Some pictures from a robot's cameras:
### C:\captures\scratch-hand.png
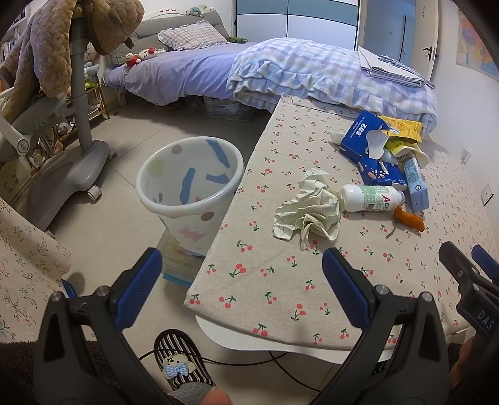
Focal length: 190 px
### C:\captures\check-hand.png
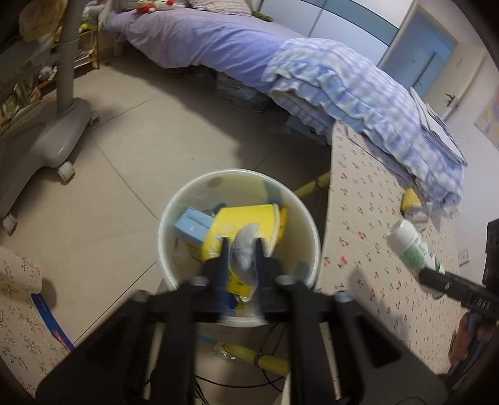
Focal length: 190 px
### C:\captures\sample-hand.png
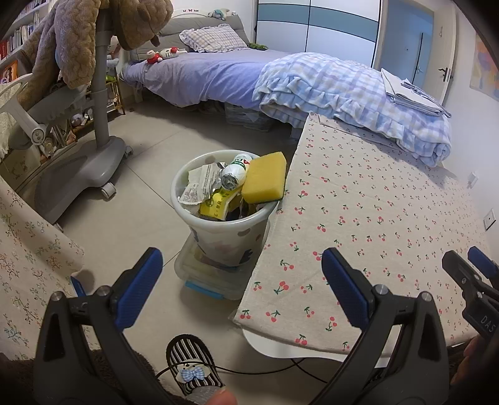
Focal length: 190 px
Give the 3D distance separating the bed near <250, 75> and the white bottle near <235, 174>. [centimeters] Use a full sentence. The white bottle near <235, 174> lies at a distance from the bed near <250, 75> of about 61.6 centimetres.
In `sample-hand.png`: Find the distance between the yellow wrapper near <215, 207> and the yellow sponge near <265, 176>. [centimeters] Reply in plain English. Straight-line distance, the yellow wrapper near <215, 207> to the yellow sponge near <265, 176>: 9.1 centimetres.
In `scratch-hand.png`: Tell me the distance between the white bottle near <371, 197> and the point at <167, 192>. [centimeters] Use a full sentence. Going straight from the white bottle near <371, 197> to the point at <167, 192> covers 38.0 centimetres.
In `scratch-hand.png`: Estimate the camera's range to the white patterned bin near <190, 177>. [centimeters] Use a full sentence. The camera sees the white patterned bin near <190, 177> at a depth of 42.7 centimetres.
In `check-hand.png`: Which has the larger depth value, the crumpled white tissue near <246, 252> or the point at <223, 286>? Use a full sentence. Measured from the camera, the farther of the crumpled white tissue near <246, 252> and the point at <223, 286> is the crumpled white tissue near <246, 252>.
